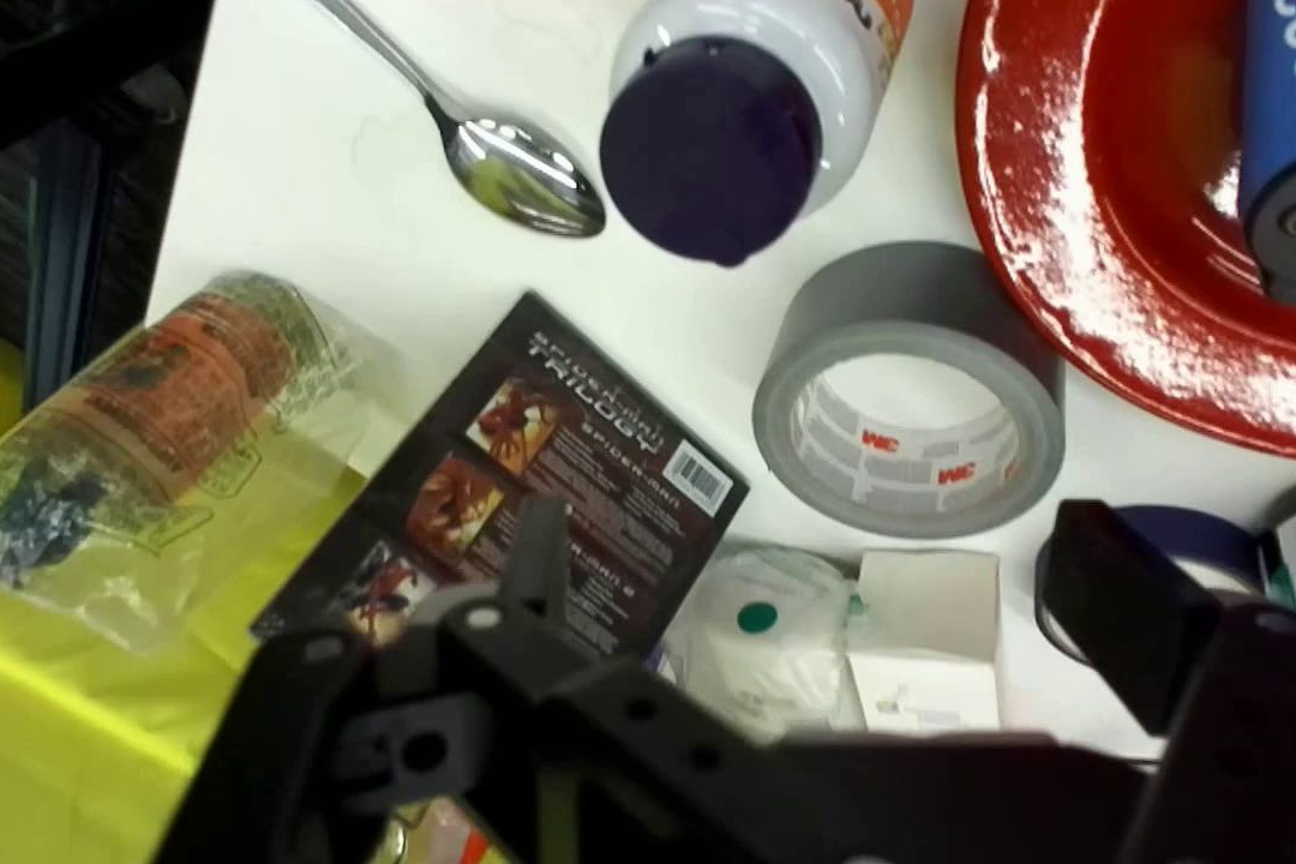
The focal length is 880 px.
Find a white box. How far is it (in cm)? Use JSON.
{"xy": [925, 637], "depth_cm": 36.8}
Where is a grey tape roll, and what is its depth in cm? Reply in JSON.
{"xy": [911, 409], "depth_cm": 34.9}
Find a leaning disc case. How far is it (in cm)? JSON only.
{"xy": [564, 479], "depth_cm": 37.0}
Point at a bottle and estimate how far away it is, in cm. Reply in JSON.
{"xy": [761, 120], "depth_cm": 17.6}
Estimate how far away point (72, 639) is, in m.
0.450
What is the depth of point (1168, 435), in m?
0.321
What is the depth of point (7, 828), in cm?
40.9
